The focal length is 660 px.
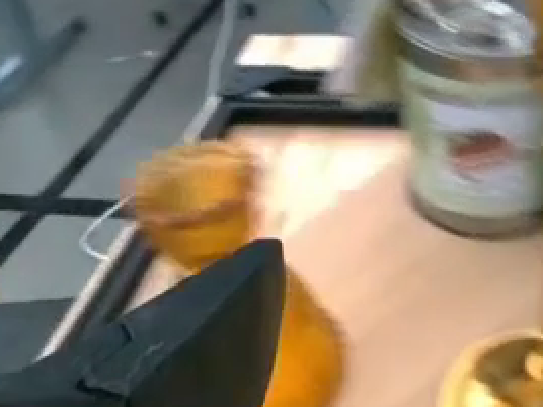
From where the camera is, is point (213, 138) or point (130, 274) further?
point (213, 138)

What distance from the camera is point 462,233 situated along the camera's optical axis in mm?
283

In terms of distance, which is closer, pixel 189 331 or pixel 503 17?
pixel 189 331

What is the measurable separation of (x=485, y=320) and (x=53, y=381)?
20.6 centimetres

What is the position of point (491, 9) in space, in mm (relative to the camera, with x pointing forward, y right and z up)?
(247, 87, 78)

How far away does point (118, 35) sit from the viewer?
2.944 meters

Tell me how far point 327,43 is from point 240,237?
0.594 meters

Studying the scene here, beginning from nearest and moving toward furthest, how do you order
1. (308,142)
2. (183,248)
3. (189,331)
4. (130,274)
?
(189,331)
(183,248)
(130,274)
(308,142)

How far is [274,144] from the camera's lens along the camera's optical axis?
620 millimetres

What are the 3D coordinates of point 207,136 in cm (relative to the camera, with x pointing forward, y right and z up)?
(63.1, -5.6, 6.3)

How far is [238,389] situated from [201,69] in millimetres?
2585

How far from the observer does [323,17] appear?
277.2 cm

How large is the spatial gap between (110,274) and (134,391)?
45.6cm

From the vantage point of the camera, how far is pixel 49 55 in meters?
2.866

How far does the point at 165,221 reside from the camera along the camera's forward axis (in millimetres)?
192

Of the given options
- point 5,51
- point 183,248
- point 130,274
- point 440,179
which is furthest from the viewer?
point 5,51

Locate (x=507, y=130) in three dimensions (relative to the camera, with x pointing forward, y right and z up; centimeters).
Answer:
(24.0, 9.0, 2.8)

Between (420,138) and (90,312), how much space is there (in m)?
0.298

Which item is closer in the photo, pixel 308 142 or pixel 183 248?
pixel 183 248

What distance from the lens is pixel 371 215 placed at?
0.304 metres

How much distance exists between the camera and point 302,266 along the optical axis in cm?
28.8

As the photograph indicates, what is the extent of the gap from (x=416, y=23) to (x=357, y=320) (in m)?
0.120

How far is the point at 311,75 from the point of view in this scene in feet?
2.204
